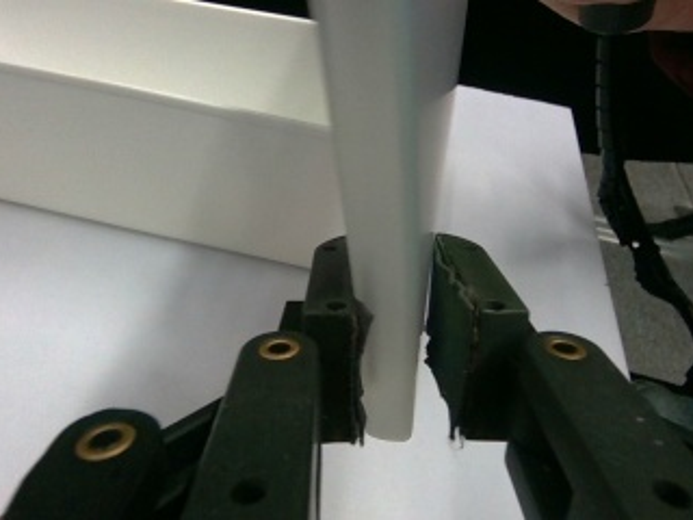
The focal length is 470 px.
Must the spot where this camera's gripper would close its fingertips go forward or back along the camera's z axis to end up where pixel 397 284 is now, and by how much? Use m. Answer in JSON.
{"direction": "back", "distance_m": 0.033}

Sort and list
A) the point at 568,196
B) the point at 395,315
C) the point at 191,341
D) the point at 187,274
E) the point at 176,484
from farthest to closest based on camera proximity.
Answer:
the point at 568,196 → the point at 187,274 → the point at 191,341 → the point at 395,315 → the point at 176,484

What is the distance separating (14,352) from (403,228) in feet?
0.71

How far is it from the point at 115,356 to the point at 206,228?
0.246 feet

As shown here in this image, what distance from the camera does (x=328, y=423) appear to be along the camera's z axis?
3.30 inches

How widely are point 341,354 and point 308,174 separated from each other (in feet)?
0.43

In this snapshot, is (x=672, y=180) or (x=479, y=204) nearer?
(x=479, y=204)

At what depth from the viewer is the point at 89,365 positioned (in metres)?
0.21

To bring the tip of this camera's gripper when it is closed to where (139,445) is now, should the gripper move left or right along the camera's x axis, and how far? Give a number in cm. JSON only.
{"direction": "left", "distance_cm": 3.6}

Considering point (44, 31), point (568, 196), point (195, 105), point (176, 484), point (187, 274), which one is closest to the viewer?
point (176, 484)

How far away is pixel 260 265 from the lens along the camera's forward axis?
25.8cm

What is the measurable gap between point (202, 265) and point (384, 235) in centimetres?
19.9

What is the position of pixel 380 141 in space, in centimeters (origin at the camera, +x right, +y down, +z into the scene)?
(0.5, -1.6, 6.4)

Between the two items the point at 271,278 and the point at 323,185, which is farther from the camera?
the point at 271,278

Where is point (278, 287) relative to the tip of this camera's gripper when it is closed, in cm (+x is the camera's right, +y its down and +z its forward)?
(-4.7, 0.7, 13.7)

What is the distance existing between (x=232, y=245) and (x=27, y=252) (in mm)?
110

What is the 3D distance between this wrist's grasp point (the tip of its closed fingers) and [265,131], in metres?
0.10

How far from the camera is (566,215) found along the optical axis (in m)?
0.31

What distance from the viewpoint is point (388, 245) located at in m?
0.08

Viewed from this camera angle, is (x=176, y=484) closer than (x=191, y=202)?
Yes

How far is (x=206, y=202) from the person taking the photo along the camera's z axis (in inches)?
9.02

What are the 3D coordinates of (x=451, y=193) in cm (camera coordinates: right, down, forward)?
(7.1, -4.5, 31.7)

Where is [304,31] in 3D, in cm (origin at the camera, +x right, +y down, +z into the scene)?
(-2.3, -12.3, 25.2)

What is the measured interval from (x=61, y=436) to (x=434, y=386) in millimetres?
183

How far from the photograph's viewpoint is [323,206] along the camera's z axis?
213 mm

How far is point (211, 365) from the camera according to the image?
0.22 meters

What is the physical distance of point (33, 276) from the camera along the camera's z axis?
0.24 metres
